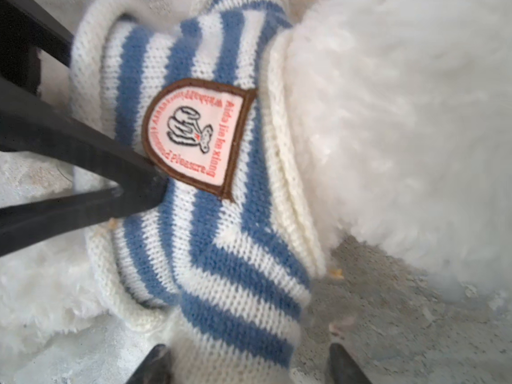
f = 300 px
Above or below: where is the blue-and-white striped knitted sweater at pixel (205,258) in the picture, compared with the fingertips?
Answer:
Above
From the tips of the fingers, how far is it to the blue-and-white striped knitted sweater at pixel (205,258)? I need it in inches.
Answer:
1.3 in
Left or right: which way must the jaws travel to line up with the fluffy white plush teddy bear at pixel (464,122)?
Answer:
Right
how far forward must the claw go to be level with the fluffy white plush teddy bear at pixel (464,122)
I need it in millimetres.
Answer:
16 mm
